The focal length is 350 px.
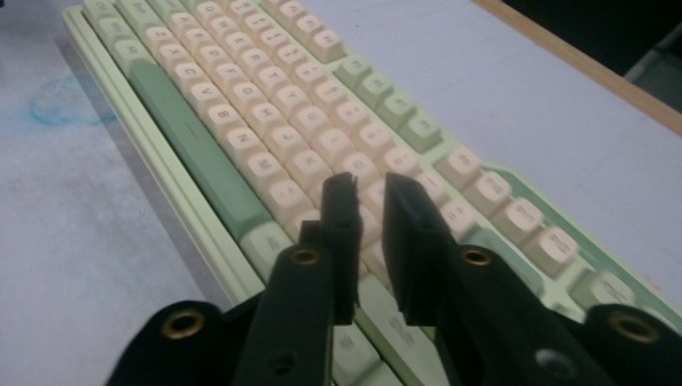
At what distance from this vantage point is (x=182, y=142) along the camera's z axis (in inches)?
6.32

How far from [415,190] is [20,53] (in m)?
0.259

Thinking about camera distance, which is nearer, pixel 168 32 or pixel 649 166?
pixel 168 32

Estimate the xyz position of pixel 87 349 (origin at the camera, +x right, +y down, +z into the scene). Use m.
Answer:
(-0.095, 0.059, 0.130)

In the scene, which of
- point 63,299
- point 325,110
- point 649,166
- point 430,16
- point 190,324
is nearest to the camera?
point 190,324

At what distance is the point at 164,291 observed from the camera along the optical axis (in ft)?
0.484

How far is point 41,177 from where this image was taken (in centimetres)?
16.7

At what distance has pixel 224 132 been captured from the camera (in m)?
0.171

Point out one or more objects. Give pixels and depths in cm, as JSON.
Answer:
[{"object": "key rows", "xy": [242, 97], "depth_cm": 18.3}]

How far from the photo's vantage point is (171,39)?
0.201 meters

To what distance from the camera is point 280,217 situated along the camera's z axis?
149 millimetres

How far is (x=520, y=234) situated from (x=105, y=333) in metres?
0.178

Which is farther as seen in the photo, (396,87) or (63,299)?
(396,87)

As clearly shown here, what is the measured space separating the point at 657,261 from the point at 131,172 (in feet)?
1.014

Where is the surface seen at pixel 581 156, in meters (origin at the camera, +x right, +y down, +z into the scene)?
(0.181, -0.027, 0.261)

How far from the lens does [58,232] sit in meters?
0.153

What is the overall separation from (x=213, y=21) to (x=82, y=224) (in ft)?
0.459

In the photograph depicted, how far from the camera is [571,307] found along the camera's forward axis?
144 millimetres
